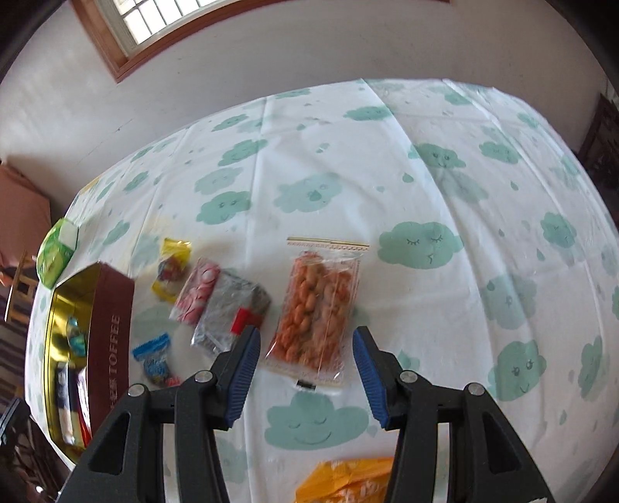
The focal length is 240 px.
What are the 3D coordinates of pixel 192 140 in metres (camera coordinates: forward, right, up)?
(0.342, -0.198, 0.225)

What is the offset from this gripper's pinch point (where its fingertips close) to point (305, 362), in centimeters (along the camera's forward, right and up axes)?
(0.8, -0.1, -2.2)

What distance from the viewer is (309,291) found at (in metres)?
0.151

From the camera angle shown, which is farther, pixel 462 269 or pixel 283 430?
pixel 462 269

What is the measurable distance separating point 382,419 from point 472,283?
0.137m

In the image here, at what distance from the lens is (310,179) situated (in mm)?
225

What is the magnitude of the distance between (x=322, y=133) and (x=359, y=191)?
0.113 m

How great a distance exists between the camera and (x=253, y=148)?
275 mm

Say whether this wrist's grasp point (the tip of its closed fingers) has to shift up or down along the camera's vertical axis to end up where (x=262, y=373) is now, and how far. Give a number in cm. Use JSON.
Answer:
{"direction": "down", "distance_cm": 3.8}

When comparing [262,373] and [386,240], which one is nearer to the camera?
[262,373]

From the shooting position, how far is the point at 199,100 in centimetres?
83.2

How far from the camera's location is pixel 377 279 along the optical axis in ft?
0.549

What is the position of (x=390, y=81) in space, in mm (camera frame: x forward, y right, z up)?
(313, 157, 340)

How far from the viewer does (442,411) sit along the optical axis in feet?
0.198

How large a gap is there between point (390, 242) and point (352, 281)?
0.051 m

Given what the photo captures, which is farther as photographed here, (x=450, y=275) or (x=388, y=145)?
(x=388, y=145)

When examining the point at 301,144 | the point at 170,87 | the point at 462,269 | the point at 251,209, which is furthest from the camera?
the point at 170,87

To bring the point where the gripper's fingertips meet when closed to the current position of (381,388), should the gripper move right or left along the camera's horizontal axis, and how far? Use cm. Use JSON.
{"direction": "right", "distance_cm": 2.5}

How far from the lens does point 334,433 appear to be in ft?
0.417

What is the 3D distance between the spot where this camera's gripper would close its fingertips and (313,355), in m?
0.019

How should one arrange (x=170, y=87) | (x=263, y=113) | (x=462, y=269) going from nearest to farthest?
(x=462, y=269) < (x=263, y=113) < (x=170, y=87)

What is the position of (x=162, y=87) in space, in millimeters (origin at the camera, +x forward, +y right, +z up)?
(726, -671, 851)

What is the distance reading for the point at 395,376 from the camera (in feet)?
0.246

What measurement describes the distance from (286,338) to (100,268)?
20.4cm

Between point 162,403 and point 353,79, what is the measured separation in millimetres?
1153

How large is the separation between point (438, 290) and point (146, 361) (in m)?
0.236

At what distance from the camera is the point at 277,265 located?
0.190 meters
